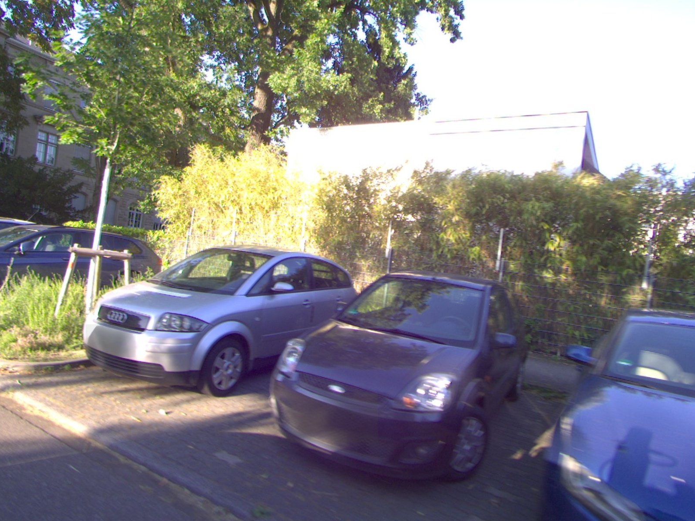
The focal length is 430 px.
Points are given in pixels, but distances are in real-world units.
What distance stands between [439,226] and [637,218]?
375 centimetres

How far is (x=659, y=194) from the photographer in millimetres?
7089

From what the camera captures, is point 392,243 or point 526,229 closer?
point 526,229

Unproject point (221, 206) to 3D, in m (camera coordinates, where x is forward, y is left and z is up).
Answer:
(12.61, 3.60, 1.49)

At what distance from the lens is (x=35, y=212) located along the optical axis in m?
36.2

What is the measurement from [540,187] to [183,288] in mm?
6592

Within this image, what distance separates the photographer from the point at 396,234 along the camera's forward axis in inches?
408

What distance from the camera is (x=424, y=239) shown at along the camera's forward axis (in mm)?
9464

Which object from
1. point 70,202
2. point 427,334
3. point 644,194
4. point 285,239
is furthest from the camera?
point 70,202

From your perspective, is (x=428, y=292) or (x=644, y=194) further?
(x=644, y=194)

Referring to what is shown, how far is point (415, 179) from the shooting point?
9.73m

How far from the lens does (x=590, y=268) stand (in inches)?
298

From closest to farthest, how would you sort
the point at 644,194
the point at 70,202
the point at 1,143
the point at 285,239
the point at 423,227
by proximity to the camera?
the point at 644,194 < the point at 423,227 < the point at 285,239 < the point at 70,202 < the point at 1,143

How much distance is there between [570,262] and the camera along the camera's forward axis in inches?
305

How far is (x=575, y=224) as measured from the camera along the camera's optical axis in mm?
7383

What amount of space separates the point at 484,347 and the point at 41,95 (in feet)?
21.5

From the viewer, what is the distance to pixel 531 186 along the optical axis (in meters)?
8.06

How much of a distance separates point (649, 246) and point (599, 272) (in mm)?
1367

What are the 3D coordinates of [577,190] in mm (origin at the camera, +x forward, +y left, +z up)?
(7788, -4290, 1257)

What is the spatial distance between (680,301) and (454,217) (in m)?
4.28

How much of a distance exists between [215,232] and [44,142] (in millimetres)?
41356

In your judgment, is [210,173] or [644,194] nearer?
[644,194]

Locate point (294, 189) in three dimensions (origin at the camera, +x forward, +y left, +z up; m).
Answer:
(11.44, 1.38, 1.78)
